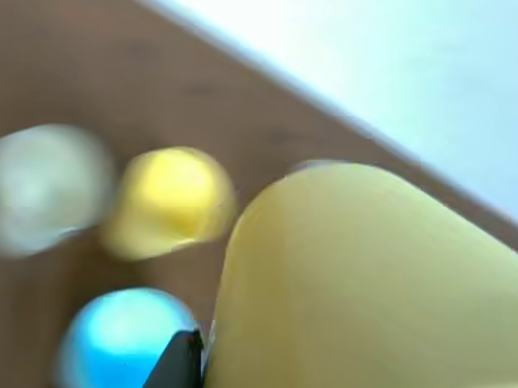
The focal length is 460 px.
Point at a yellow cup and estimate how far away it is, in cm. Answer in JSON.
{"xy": [173, 213], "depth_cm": 39.4}
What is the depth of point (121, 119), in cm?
47.2
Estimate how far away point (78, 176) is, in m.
0.328
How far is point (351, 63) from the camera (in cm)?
57.0
